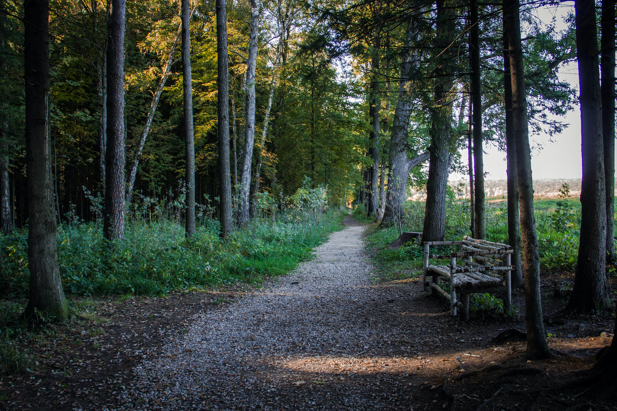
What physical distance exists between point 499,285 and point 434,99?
4.07 m

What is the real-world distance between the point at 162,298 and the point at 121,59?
564cm

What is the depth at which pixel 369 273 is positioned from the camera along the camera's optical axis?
26.1 ft

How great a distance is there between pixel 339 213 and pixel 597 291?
2928cm

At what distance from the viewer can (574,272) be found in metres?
5.79

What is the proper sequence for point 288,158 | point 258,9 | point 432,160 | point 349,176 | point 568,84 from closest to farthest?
1. point 568,84
2. point 432,160
3. point 258,9
4. point 288,158
5. point 349,176

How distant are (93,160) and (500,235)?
19.7 m

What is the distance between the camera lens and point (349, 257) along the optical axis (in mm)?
10273

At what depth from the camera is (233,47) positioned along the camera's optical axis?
1351cm

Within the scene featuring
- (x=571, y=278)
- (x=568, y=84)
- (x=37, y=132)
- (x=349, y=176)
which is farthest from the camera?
(x=349, y=176)

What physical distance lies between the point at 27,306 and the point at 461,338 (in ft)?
17.9

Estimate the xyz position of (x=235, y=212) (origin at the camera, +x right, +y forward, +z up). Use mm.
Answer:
(-2869, 12523, -267)

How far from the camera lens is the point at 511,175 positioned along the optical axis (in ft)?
17.2

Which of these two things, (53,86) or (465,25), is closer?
(465,25)

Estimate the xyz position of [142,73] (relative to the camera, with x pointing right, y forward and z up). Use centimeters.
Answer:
(-755, 1450, 600)

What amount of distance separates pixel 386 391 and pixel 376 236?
1177 centimetres

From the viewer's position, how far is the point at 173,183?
21109 mm

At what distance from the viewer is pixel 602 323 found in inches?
142

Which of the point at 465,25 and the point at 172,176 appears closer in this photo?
the point at 465,25

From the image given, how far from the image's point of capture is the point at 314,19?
19.0ft

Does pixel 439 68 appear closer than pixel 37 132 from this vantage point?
No

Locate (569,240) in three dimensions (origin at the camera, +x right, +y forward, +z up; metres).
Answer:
(5.55, 6.77, -0.75)

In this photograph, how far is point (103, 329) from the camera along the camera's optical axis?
167 inches
